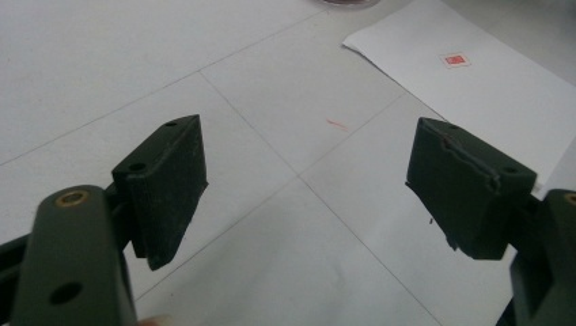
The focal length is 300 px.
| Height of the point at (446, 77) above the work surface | 0 millimetres. |
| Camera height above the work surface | 131 millimetres. |
